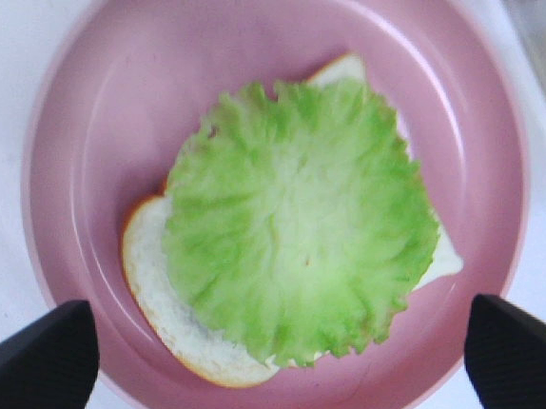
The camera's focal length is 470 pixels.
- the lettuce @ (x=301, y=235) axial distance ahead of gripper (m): 0.08
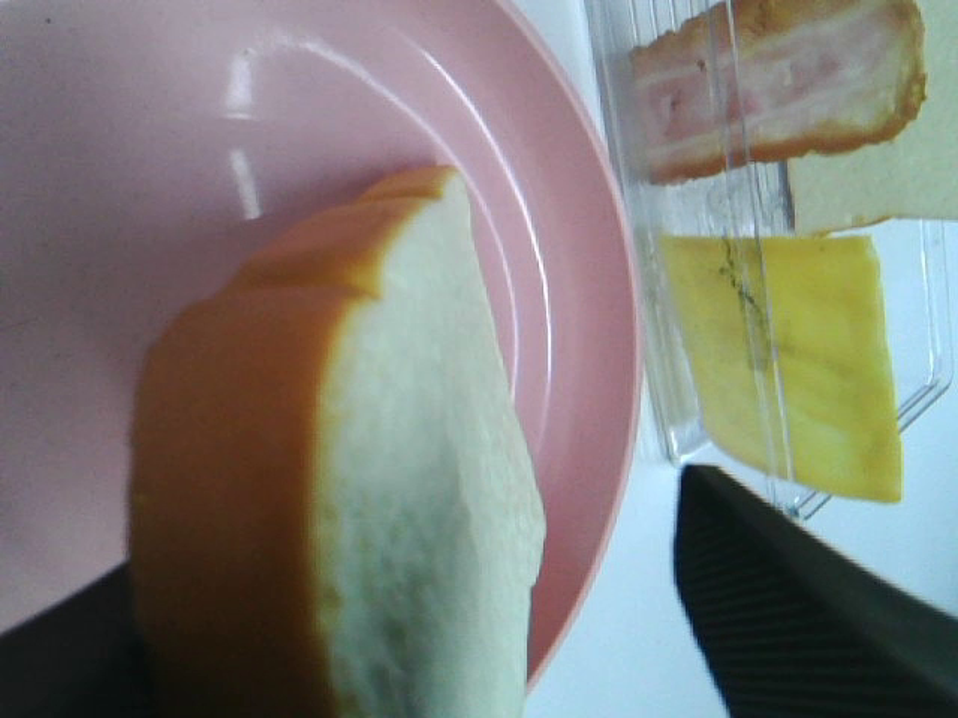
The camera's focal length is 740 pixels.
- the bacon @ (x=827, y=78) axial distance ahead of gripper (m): 0.09
